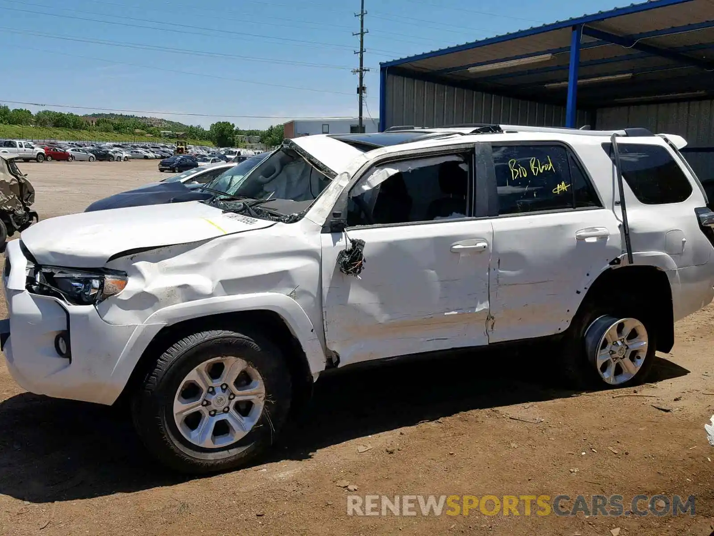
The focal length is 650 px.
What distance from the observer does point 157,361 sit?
333 centimetres

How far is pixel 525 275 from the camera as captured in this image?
4227 millimetres

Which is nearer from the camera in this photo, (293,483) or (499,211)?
(293,483)

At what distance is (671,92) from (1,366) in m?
19.0

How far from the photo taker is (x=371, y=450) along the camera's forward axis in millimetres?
3895

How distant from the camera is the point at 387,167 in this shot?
4.04m

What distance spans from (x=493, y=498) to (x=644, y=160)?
281 cm

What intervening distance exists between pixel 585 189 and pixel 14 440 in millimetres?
4019

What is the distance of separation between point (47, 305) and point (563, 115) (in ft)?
66.7

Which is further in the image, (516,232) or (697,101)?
(697,101)

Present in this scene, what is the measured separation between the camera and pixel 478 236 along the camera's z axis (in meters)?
4.08

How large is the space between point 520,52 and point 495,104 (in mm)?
4947

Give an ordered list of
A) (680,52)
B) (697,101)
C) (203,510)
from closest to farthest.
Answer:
(203,510), (680,52), (697,101)

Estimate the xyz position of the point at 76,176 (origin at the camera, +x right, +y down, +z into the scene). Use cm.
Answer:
(-1568, -514, 3656)

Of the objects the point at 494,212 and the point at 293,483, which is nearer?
the point at 293,483

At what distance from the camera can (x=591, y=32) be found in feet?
39.9

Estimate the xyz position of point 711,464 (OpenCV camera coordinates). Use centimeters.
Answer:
(204, 113, 377)

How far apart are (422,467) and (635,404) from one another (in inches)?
72.9

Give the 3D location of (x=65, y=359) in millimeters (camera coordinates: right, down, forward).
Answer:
(-1443, 454, 3230)

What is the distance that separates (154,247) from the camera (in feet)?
11.0

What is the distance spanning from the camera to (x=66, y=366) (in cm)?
323

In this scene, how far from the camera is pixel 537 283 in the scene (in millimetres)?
4277

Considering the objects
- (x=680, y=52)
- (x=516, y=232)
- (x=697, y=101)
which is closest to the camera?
(x=516, y=232)
